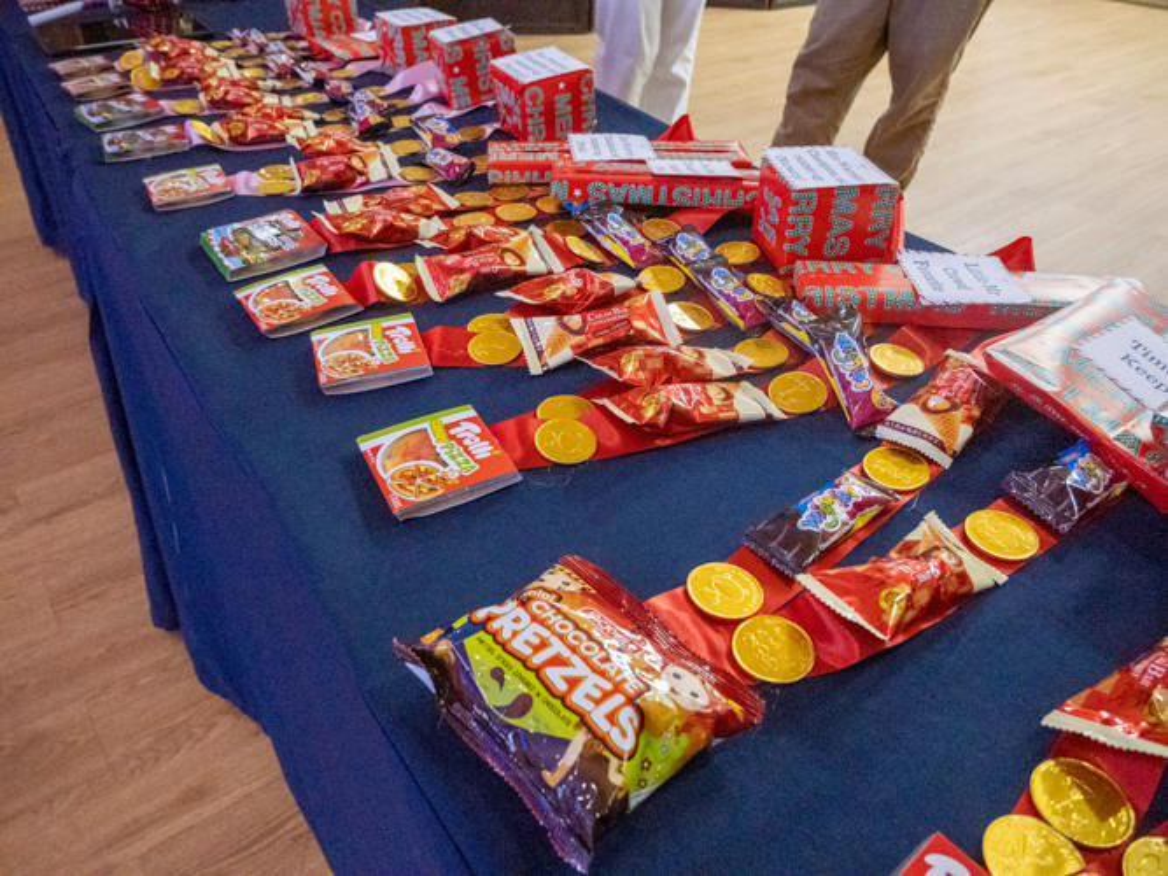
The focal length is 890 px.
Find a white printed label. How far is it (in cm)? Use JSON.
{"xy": [823, 167], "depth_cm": 54.6}
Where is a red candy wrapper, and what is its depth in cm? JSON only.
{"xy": [906, 582], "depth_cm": 35.7}
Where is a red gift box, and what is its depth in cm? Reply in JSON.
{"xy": [825, 207], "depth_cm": 52.7}
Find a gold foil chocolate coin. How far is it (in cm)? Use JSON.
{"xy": [1083, 803], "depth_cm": 31.4}
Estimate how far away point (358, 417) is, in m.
0.443
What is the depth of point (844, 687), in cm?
34.5
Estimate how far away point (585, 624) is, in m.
0.329
